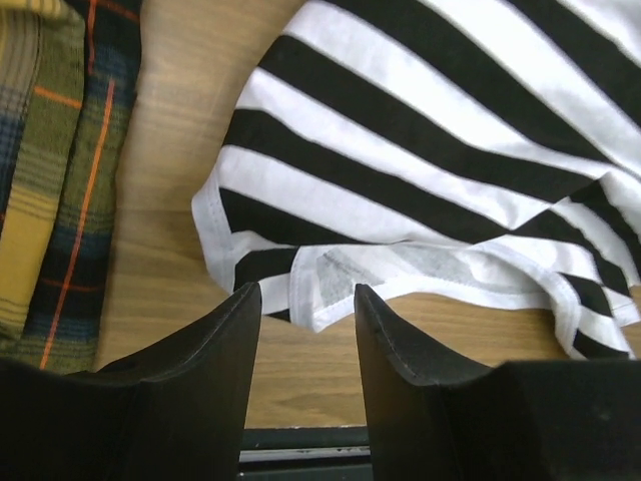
How far away does the spot at <305, 125> sit from the point where this was shot, in cm? No need to be exact. -> 18
What distance is the spot at <482, 241> from the camera at, in cm? No need to be exact. -> 21
If I'm looking through this camera, how far away is the spot at <187, 148>, in cm? No need to be exact. -> 18
Measure the spot at <137, 287> to the spot at <305, 125>, straight line. In cm, please. No need to be exact. -> 11
Estimate the camera's range to the spot at <137, 287>. In cm, please. No need to be exact. -> 19
The spot at <575, 141> — depth, in cm? No need to be exact. -> 21
Work out how far the spot at <541, 29> is from the camera's viewpoint. In cm, please. No need to be exact. -> 18
